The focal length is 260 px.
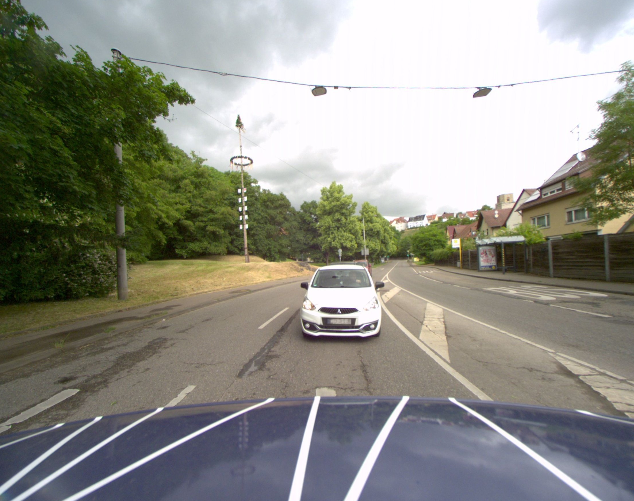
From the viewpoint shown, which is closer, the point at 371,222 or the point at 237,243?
the point at 237,243

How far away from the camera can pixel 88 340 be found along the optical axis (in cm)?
580

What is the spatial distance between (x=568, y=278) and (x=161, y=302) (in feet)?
63.9

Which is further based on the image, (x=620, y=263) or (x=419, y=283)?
(x=419, y=283)

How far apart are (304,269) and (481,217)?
138ft

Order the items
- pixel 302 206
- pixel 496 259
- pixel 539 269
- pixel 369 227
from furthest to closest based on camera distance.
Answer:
1. pixel 302 206
2. pixel 369 227
3. pixel 496 259
4. pixel 539 269

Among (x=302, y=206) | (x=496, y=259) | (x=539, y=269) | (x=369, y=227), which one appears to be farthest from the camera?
(x=302, y=206)

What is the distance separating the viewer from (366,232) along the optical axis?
2444 inches

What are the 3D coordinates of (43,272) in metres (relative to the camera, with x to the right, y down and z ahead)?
(-8.51, 0.69, 8.13)

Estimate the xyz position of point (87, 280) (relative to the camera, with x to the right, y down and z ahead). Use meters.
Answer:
(-8.99, 1.20, 10.22)

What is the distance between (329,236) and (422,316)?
124 feet

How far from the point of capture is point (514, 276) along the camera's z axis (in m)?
17.2

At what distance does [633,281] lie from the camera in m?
10.3

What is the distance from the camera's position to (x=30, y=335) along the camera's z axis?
619cm

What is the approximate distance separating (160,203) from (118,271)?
48.7 feet

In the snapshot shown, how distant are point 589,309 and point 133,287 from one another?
61.1 ft

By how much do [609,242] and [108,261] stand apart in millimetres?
21569

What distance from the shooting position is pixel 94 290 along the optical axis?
412 inches

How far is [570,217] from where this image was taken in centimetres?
2488

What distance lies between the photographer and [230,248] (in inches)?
1755

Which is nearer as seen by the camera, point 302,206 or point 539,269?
point 539,269

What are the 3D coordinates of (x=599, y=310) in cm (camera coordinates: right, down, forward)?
(822, 175, 751)

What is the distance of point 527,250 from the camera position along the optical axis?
17874mm
